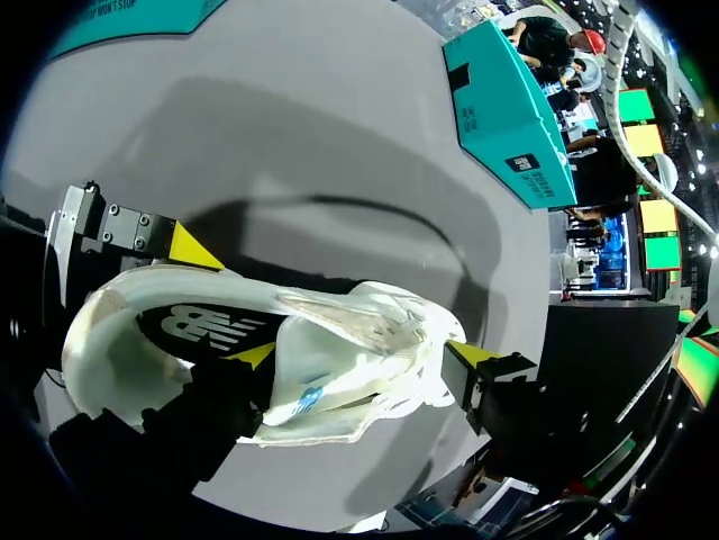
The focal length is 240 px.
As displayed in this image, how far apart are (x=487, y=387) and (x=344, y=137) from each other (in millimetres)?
225

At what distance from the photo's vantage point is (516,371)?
0.067m

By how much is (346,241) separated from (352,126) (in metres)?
0.118

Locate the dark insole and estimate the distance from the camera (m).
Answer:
(201,325), 0.105 m

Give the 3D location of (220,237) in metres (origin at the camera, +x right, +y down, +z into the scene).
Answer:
(-0.104, -0.015, 0.149)

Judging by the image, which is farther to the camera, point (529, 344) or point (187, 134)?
point (529, 344)

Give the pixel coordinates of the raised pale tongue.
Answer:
(371, 333)

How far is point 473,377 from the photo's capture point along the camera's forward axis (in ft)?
0.260

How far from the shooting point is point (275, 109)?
170 mm

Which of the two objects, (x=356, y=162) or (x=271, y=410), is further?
(x=356, y=162)

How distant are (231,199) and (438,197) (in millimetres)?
233

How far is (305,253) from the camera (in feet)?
0.609

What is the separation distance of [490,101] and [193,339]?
435 mm

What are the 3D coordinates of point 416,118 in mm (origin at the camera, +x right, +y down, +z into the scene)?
(68, -185, 270)

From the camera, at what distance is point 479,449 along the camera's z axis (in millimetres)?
376

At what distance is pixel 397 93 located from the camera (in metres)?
0.253

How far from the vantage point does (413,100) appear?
27.0cm

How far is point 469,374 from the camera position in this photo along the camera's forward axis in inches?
3.25
